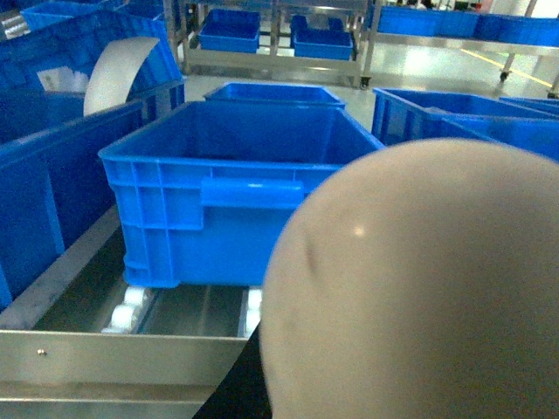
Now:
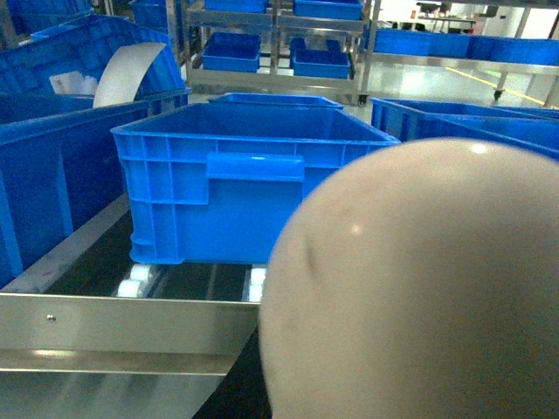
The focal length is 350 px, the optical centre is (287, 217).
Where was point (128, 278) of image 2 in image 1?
[122, 301]
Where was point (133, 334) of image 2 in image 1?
[127, 367]
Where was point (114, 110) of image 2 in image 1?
[105, 117]
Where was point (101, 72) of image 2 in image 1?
[91, 69]
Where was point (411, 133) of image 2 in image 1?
[415, 130]
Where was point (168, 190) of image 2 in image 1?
[161, 215]
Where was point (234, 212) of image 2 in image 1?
[230, 236]
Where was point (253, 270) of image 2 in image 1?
[251, 291]
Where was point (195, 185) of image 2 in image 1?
[189, 210]
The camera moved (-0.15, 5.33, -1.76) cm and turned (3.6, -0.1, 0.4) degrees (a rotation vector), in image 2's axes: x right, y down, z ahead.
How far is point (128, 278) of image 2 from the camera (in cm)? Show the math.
In image 1: (122, 301)
Lens distortion: small
With the camera's turn undone = (122, 301) rotated by (-3.6, 0.1, -0.4) degrees = (121, 326)
Disparity in y = 326 - 278 = 48 px
Pixels from centre = 326 - 217 = 109 px
Depth = (focal length * move down - pixels from centre * move ahead) / disparity = (350 * 5.33 - 109 * (-1.76)) / 48 = (1865.5 - (-191.84)) / 48 = 2057.34 / 48 = 42.9 cm
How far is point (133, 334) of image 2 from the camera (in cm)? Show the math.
In image 1: (127, 367)
Lens distortion: small
With the camera's turn undone = (127, 367) rotated by (-3.6, 0.1, -0.4) degrees = (124, 395)
Disparity in y = 395 - 334 = 61 px
Pixels from centre = 395 - 217 = 178 px
Depth = (focal length * move down - pixels from centre * move ahead) / disparity = (350 * 5.33 - 178 * (-1.76)) / 61 = (1865.5 - (-313.28)) / 61 = 2178.78 / 61 = 35.7 cm
